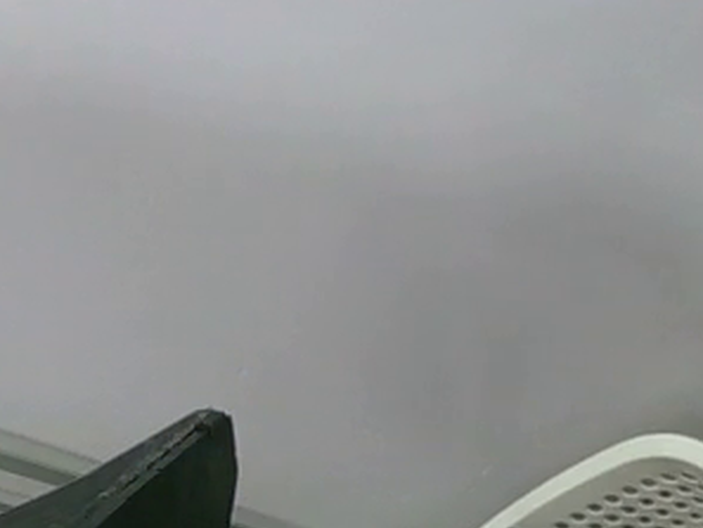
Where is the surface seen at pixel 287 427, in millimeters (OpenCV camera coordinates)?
(-30, 80, 454)

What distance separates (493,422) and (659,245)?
13.0 cm

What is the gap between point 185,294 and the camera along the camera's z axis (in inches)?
15.57

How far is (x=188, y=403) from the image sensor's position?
440 millimetres

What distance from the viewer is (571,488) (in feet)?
1.441

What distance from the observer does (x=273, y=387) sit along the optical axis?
436 mm

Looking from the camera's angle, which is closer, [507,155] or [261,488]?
[507,155]

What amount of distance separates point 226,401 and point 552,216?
17.6 cm

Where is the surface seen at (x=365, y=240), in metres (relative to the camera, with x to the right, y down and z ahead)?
(0.007, -0.009, 0.381)

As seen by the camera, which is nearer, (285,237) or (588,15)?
(588,15)

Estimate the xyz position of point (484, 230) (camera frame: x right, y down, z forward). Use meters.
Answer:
(0.055, -0.014, 0.379)

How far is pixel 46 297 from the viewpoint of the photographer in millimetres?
394

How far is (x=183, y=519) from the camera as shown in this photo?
125 millimetres

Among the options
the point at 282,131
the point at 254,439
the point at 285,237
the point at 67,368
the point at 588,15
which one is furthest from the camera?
the point at 254,439

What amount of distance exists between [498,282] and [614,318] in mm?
62

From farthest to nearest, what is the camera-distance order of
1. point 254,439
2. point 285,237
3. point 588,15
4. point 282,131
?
point 254,439 → point 285,237 → point 282,131 → point 588,15

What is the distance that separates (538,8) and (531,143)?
0.055m

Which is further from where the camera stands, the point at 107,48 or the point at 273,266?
the point at 273,266

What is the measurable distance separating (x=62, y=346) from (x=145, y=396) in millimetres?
45

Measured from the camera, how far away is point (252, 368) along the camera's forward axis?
0.426 meters

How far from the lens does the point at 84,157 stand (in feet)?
1.154

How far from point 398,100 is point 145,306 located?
5.60 inches

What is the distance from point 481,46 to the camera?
32.5 centimetres
